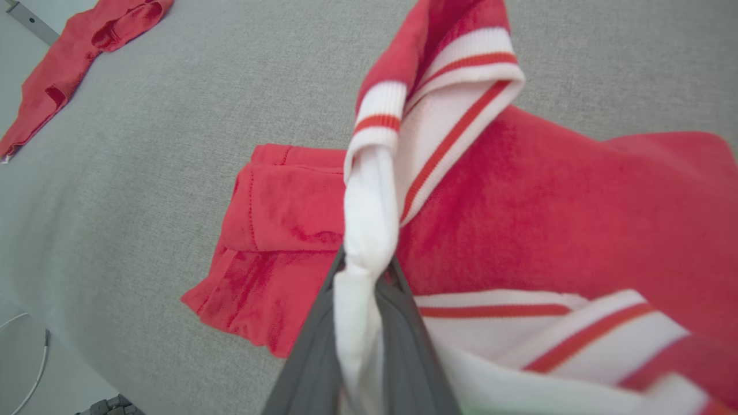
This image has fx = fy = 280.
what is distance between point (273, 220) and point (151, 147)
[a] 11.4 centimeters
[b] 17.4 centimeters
[b] 17.4 centimeters
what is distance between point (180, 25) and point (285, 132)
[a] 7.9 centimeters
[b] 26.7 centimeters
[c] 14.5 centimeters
[b] 26.7 centimeters
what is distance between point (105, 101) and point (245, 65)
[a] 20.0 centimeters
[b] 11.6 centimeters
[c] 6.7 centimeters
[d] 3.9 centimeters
[a] 20.0 centimeters
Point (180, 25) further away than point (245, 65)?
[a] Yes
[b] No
[a] Yes
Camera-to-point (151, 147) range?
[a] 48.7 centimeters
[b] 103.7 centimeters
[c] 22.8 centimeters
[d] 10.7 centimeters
[c] 22.8 centimeters
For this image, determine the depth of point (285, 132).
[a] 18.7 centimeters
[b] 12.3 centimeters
[a] 18.7 centimeters
